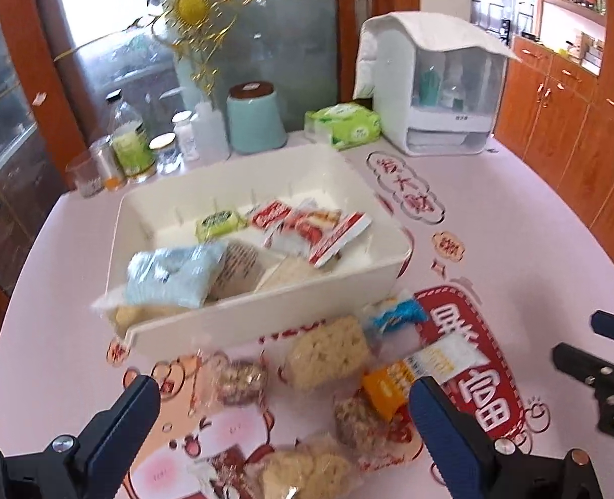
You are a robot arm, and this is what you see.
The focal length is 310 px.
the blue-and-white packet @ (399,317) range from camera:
12.6 inches
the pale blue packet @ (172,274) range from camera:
9.8 inches
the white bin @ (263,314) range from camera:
11.4 inches
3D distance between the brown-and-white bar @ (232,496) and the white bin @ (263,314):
6.9 inches
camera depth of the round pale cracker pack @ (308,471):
8.1 inches
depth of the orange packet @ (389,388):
10.0 inches
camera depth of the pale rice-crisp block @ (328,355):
11.2 inches
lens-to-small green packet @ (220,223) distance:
17.1 inches
